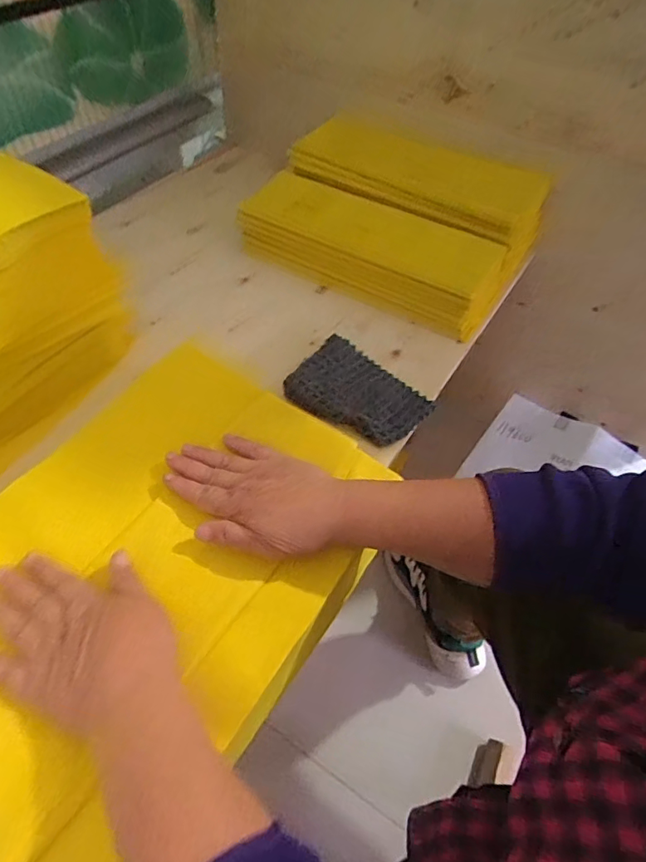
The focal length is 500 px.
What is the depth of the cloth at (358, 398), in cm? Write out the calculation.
Opposite edges: (304, 359), (409, 435)
Physical span: about 15.2 cm
Span in the image = sqrt((409 - 304)^2 + (435 - 359)^2) = 130 px
Depth = focal length * physical span / span in the image = 500 * 15.2 / 130 = 58.5 cm
